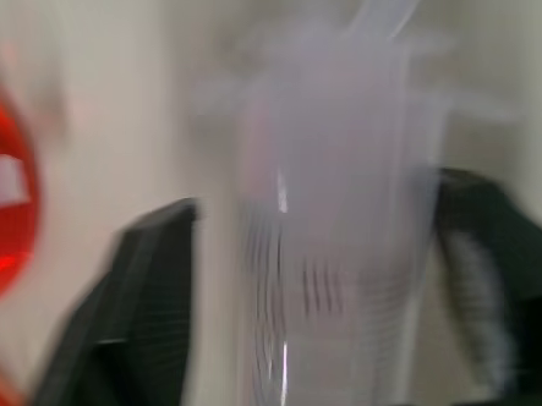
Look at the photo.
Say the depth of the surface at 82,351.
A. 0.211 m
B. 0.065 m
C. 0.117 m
B.
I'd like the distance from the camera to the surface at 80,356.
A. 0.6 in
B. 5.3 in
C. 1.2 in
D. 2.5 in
D.
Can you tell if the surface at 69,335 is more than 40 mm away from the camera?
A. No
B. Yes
B.
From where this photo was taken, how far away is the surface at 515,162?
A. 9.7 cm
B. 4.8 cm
A.
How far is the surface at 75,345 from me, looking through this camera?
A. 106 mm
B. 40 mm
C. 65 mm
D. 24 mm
C.
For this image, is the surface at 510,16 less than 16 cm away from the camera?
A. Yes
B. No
A.
